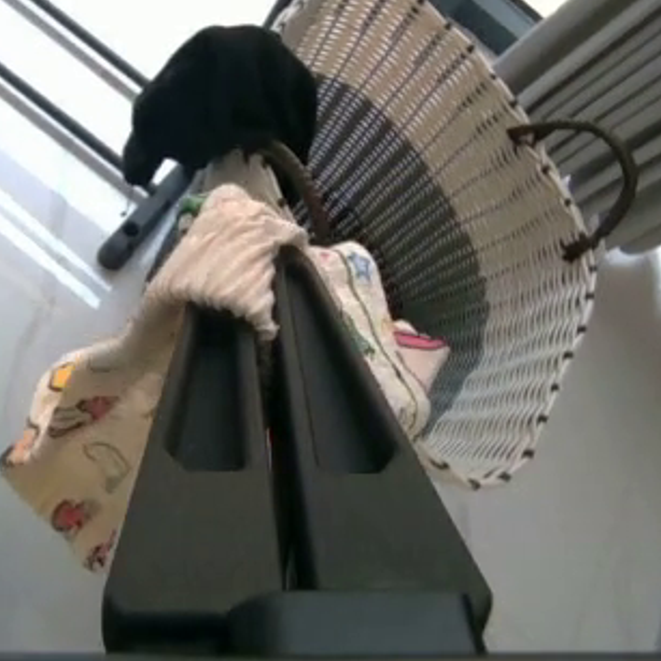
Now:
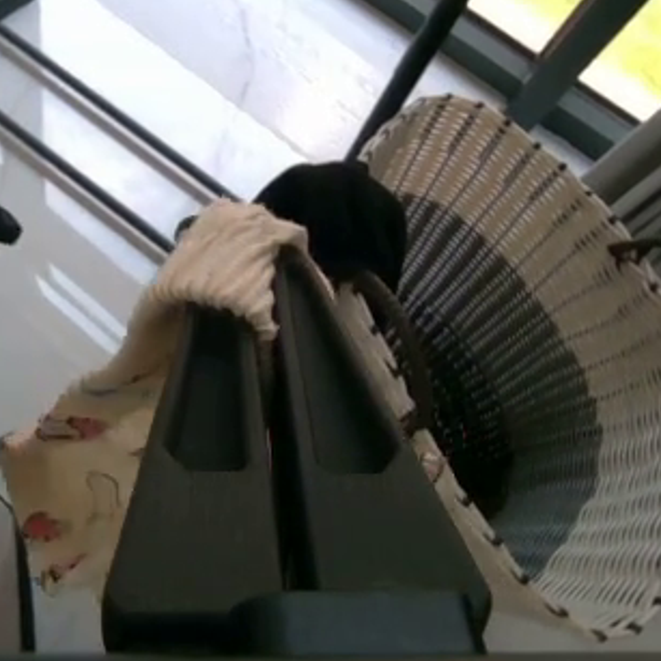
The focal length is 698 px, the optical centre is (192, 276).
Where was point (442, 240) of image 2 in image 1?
[350, 123]
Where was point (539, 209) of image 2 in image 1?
[445, 93]
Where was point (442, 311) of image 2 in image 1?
[347, 195]
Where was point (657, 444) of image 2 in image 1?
[537, 317]
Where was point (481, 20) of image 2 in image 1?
out of view
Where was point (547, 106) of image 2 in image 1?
out of view
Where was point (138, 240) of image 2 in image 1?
[44, 121]
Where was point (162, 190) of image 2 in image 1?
[67, 67]
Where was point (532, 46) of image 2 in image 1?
out of view
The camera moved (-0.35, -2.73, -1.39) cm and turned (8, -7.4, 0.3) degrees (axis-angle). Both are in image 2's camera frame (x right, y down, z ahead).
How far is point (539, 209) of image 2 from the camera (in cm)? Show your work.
Match in image 1: (445, 93)
Lens distortion: small
Without the rotation = (445, 93) rotated by (-8, 7.4, -0.3) degrees = (543, 185)
Parallax in y = 185 - 209 = -24 px
Pixels from centre = 185 - 276 = -91 px
Depth = (focal length · move down - pixels from centre · move ahead) / parallax = (698 · (-2.73) - (-91) · (-1.39)) / (-24) = (-1905.54 - 126.49) / (-24) = -2032.03 / (-24) = 84.7 cm
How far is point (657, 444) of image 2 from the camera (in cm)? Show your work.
Match in image 1: (537, 317)
Lens distortion: too large to triangulate
Depth by eye ≈ 73.3 cm
